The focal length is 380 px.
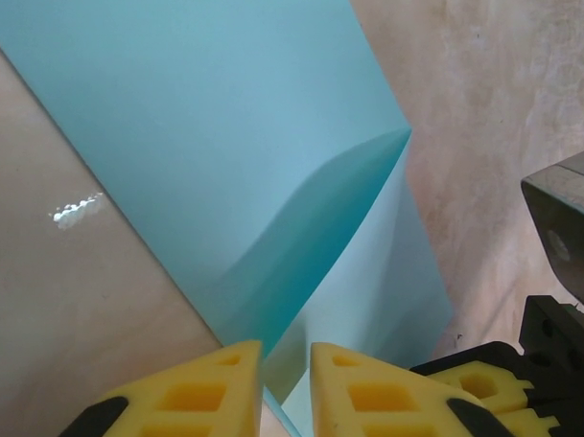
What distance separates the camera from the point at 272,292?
0.11m

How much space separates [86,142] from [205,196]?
0.03 meters

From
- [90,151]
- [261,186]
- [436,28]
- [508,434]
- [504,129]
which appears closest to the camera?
[508,434]

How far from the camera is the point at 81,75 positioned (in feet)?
0.24

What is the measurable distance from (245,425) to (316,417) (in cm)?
2.3

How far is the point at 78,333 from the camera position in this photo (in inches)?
2.95

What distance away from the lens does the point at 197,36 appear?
9.1cm

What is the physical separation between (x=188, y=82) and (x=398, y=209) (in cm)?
9.3

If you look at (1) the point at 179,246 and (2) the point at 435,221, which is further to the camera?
(2) the point at 435,221

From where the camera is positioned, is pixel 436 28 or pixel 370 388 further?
pixel 436 28

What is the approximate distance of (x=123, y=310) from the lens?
0.265 ft

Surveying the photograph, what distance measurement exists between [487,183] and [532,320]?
93 mm

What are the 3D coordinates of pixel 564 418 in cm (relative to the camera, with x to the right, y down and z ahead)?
(7.1, 5.2, 9.8)

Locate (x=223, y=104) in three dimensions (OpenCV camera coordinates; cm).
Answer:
(-1.7, -2.9, 9.6)

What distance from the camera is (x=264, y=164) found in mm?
105

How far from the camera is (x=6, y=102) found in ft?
0.22

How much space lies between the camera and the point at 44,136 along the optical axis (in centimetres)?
7.0

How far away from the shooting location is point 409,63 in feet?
0.50

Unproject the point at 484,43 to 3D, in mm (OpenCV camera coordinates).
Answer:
(100, -91, 197)

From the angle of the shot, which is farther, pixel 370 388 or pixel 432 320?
pixel 432 320

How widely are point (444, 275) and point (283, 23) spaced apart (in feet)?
0.42

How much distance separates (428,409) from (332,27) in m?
0.11

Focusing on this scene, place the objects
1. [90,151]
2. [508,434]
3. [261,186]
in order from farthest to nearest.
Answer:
1. [261,186]
2. [90,151]
3. [508,434]
